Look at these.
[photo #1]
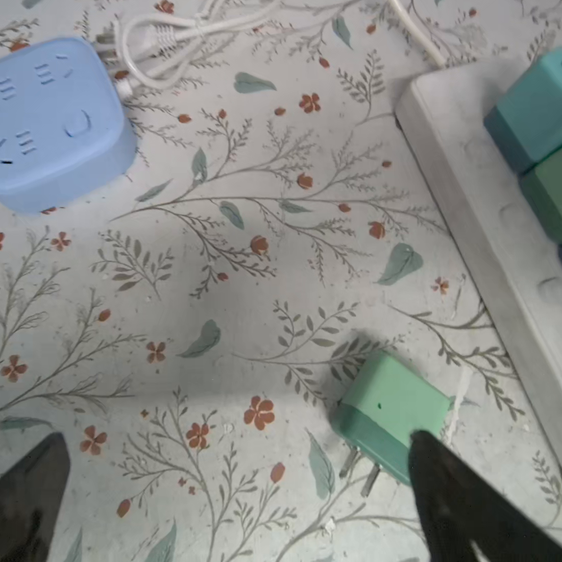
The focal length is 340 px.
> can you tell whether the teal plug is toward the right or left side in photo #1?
Right
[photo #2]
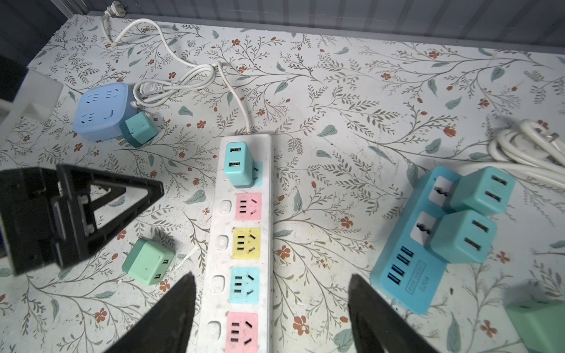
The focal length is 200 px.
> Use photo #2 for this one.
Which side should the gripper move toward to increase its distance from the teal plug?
Left
